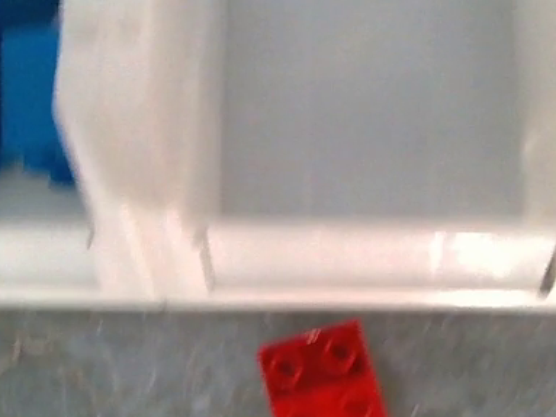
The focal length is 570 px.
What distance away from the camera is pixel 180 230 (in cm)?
14.3

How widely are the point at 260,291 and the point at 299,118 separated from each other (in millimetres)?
70

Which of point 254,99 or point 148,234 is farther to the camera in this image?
point 254,99

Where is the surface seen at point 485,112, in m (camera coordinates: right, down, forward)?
(0.069, -0.032, 0.191)

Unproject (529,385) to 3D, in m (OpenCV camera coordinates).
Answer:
(0.079, 0.056, 0.173)

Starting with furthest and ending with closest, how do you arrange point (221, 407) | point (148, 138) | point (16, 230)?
point (221, 407), point (16, 230), point (148, 138)

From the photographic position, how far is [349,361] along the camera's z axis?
160 millimetres

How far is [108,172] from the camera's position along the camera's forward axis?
133mm

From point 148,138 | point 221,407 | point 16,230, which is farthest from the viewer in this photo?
point 221,407

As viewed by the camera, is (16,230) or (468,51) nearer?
(16,230)

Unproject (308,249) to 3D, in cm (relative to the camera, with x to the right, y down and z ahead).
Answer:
(0.8, 1.1, 14.6)

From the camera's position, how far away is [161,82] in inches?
5.11

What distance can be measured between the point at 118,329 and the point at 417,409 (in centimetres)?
10.3

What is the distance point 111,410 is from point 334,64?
14.0 centimetres

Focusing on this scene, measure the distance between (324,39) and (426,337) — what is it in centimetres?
10.8

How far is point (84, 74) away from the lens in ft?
0.41

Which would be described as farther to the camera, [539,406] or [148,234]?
[539,406]

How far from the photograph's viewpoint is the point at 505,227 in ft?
0.47

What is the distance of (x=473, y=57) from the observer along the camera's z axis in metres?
0.20

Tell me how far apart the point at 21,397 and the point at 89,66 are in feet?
0.41

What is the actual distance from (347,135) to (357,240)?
61 mm

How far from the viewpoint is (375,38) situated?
0.20 metres

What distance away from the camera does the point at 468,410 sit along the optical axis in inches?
6.81
